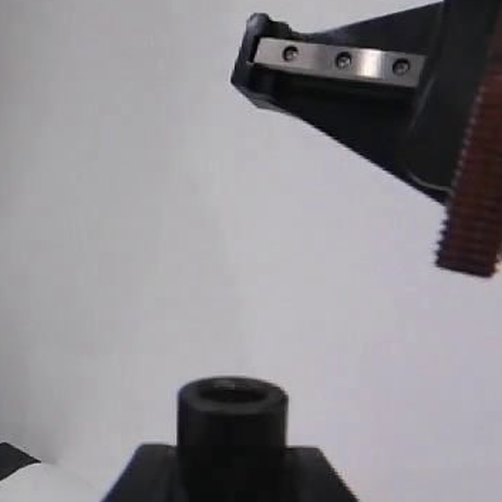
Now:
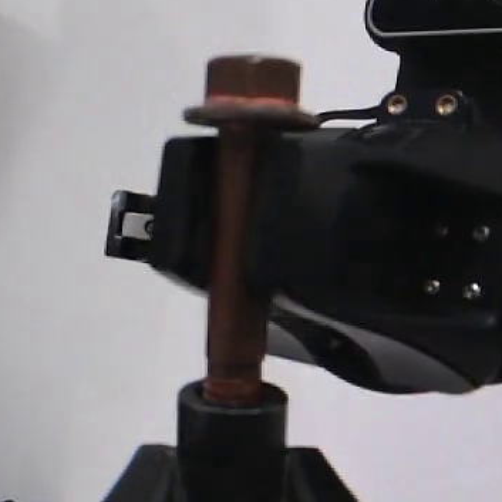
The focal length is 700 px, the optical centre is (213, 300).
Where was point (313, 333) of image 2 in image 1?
moved
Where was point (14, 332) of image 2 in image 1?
[23, 276]
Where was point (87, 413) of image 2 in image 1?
[90, 363]
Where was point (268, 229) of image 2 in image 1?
moved
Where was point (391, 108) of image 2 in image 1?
moved
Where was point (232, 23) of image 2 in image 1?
out of view
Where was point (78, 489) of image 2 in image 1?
[75, 437]
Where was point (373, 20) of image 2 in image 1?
moved
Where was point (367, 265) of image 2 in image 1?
moved
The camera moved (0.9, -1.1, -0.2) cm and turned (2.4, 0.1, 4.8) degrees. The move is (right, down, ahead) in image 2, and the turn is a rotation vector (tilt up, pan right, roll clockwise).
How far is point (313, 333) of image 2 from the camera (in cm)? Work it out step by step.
In image 1: it moved, so can't triangulate
Depth: about 17.2 cm
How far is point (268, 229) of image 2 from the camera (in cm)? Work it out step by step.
In image 1: it moved, so can't triangulate
Depth: about 10.1 cm
